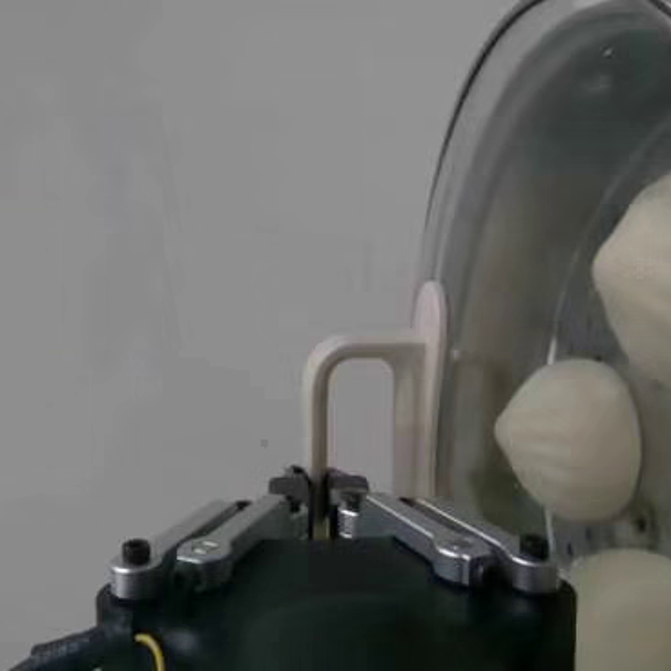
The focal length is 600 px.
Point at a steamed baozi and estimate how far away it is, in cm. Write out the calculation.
Position in the image: (567, 425)
Endpoints: (540, 371), (615, 513)
Size in the image = sqrt((615 - 540)^2 + (513 - 371)^2) = 161 px
Real size: about 7.0 cm
Depth = focal length * real size / size in the image = 600 * 7.0 / 161 = 26.1 cm
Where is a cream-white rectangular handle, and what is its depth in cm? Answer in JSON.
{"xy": [411, 350], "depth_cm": 23.2}
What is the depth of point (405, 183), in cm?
51.4
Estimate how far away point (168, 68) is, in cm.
50.2
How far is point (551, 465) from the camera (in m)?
0.270
